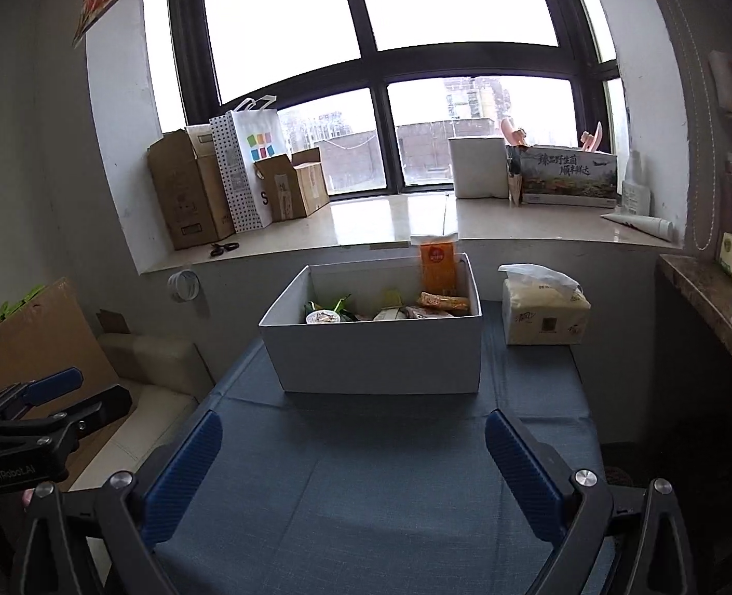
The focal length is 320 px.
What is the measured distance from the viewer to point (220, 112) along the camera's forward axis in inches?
43.24

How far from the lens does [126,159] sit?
75.6 cm

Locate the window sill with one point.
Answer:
(382,220)

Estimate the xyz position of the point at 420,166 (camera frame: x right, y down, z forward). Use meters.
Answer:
(0.197, -0.469, 1.068)

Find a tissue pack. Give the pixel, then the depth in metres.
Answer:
(543, 311), 0.429 metres

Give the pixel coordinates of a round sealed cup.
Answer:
[323,317]

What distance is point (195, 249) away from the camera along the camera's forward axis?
0.911m

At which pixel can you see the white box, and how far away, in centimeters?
(382,350), 39.2 centimeters

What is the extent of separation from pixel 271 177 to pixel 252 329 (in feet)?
1.576

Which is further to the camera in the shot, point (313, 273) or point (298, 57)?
point (298, 57)

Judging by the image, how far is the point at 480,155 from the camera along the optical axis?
80.1cm

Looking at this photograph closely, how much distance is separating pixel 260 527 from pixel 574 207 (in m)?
0.952

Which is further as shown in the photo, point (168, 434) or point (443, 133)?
point (443, 133)

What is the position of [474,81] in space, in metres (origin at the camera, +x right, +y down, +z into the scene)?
(0.376, -0.741, 0.861)

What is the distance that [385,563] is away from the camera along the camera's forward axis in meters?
0.219

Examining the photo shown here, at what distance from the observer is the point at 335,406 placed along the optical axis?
1.389 feet

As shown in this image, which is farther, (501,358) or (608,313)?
(608,313)

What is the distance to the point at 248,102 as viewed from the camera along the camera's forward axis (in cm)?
88.9

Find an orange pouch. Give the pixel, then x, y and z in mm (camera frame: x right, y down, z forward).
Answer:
(438, 267), at (121, -51, 525)

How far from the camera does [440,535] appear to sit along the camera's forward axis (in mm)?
237

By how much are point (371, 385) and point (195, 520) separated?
0.296 meters

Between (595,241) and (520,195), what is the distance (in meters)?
0.315
